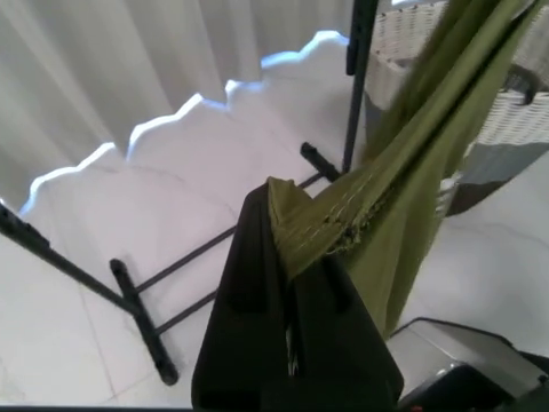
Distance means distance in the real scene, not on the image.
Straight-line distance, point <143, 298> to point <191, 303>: 145mm.
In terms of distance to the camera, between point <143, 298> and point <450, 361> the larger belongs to point <143, 298>.
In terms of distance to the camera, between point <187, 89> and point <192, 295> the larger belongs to point <187, 89>.
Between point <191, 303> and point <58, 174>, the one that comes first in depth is point <191, 303>.
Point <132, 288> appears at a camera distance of 1028mm.
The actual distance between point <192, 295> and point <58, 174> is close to 720mm.
